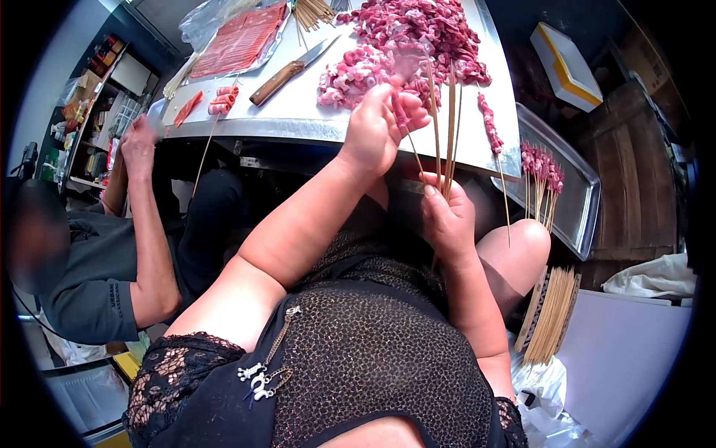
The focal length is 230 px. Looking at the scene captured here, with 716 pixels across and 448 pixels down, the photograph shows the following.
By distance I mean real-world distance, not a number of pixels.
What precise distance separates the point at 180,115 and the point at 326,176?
46.4 centimetres

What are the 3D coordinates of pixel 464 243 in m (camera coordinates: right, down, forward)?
(0.143, 0.035, 0.273)

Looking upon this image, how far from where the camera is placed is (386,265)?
39.5 cm

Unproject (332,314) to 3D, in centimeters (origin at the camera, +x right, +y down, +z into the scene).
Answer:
(-2.2, 9.4, 20.8)

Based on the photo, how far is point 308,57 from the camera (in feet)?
1.21

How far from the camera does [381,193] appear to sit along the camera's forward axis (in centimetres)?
53.9

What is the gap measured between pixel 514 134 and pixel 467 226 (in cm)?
21.0

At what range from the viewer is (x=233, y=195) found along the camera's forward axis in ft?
1.36

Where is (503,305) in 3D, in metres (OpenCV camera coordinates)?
(0.256, 0.154, 0.314)

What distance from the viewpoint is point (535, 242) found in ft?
1.00

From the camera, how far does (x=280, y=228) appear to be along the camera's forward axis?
0.27 meters

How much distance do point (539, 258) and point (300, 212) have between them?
400 mm

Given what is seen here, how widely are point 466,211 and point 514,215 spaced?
751 millimetres

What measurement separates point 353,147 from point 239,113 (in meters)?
0.29

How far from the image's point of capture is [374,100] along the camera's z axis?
0.23 m

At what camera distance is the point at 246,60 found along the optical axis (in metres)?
0.39

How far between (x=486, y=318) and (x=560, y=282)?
533mm

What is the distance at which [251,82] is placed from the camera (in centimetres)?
38.7
